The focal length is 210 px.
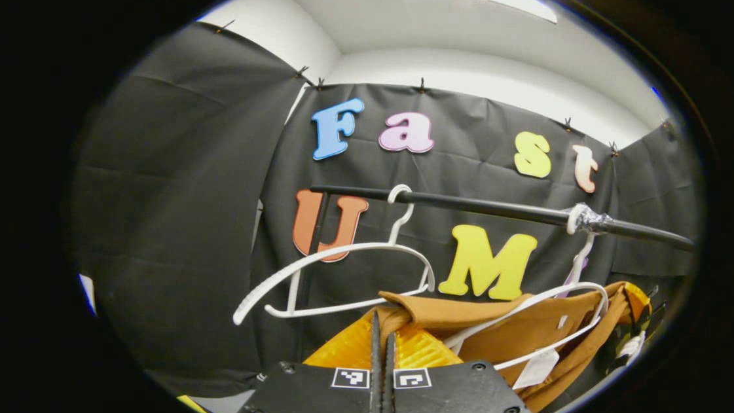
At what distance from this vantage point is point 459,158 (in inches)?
27.94

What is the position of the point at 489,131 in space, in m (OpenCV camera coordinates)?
(0.487, -0.363, 0.698)

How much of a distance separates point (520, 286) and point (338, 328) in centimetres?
74.7

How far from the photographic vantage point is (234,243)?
70.0 cm

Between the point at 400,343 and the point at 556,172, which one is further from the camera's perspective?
the point at 556,172

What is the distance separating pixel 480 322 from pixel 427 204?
0.512 feet

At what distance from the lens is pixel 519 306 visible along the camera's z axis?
117 mm

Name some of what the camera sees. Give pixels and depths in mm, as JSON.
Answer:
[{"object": "black rail", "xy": [491, 209], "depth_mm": 181}, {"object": "brown garment", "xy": [517, 328], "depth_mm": 125}]

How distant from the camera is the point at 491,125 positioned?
0.699m

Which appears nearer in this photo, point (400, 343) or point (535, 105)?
point (400, 343)

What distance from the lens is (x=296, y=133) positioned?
840mm

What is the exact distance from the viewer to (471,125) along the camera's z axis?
726 mm

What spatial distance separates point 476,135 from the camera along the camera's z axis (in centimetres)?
71.3

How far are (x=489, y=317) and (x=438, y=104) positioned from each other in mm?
922

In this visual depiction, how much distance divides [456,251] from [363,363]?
0.670 meters

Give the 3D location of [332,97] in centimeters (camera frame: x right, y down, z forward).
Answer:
(-17.7, -59.7, 87.7)

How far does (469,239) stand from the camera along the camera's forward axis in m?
0.639

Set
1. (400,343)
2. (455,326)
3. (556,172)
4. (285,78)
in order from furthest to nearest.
(285,78), (556,172), (455,326), (400,343)
